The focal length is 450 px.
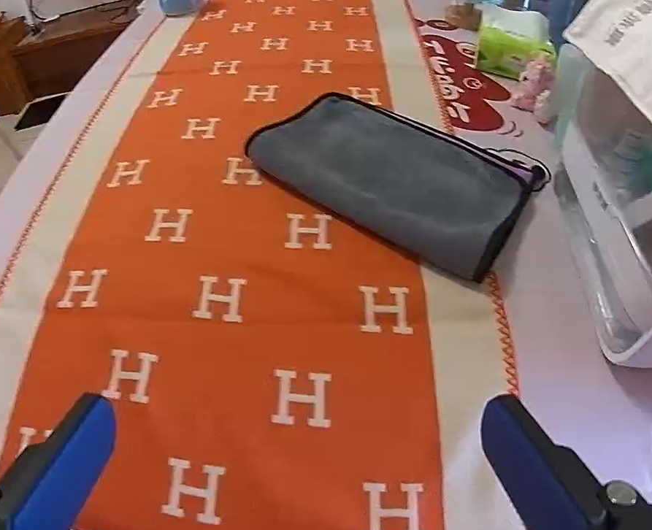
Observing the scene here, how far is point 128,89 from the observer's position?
649 millimetres

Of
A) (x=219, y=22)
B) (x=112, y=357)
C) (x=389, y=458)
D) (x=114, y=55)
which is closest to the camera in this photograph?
(x=389, y=458)

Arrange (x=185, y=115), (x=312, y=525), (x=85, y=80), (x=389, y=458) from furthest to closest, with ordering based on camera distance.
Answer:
(x=85, y=80)
(x=185, y=115)
(x=389, y=458)
(x=312, y=525)

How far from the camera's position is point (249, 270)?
420 mm

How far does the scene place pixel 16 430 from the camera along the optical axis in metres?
0.312

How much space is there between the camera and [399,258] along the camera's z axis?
0.428 m

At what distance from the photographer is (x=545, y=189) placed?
0.495 metres

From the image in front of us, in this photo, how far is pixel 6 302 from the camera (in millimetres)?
395

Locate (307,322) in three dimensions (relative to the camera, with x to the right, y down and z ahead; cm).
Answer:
(-1.6, 5.0, 38.6)

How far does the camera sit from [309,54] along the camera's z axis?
0.692 metres

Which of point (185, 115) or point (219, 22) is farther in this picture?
point (219, 22)

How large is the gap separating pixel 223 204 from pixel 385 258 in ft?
0.602

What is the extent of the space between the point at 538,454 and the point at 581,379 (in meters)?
0.326

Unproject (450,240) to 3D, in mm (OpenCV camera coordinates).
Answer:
(118, -23, 409)

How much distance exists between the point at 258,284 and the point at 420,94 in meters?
0.393

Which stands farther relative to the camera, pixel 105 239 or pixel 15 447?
pixel 105 239

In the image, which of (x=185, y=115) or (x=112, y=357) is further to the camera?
(x=185, y=115)

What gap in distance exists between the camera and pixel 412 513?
28.6cm

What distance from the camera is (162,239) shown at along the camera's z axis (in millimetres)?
446

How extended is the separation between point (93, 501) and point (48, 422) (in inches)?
3.42

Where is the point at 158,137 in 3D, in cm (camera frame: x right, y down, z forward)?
(-22.4, -17.3, 55.8)

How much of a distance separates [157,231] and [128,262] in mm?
47

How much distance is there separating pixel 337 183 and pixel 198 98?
0.980 feet
